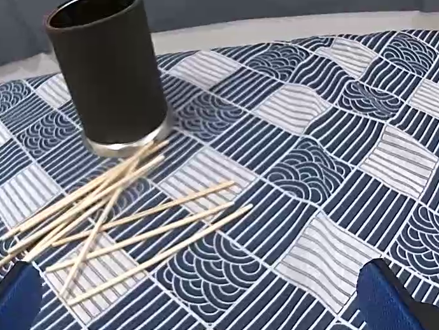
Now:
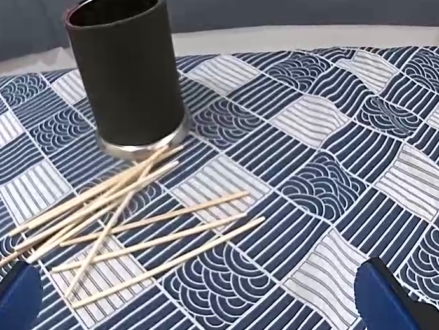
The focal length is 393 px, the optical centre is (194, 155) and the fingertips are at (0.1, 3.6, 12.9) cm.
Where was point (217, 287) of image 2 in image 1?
[210, 276]
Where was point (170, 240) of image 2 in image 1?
[160, 233]
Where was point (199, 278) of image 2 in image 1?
[191, 268]
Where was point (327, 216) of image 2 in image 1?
[314, 199]
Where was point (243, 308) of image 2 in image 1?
[236, 295]
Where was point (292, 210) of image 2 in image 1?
[279, 196]
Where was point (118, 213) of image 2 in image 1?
[107, 210]
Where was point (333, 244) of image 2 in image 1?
[322, 227]
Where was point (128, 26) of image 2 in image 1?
[107, 25]
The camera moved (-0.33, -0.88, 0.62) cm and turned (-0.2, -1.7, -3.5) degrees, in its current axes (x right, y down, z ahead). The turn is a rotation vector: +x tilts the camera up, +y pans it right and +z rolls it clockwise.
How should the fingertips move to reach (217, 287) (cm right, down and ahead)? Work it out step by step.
Match in image 1: (210, 276)
Lens distortion: too large to triangulate
Depth ≈ 32.0 cm
Right of the camera ≈ 2.0 cm
Down from the camera ≈ 11.2 cm
From the fingertips = (right, down, depth) - fingertips = (2.0, 11.2, 32.0) - (0.1, 3.6, 12.9) = (1.9, 7.6, 19.1) cm
Between the fingers? no
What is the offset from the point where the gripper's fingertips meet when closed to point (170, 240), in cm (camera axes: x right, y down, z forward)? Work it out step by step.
Match in image 1: (160, 233)
Lens distortion: too large to triangulate
Depth ≈ 35.8 cm
Right of the camera ≈ -2.2 cm
Down from the camera ≈ 7.9 cm
From the fingertips = (right, down, depth) - fingertips = (-2.2, 7.9, 35.8) - (0.1, 3.6, 12.9) = (-2.3, 4.3, 22.9) cm
Between the fingers? no
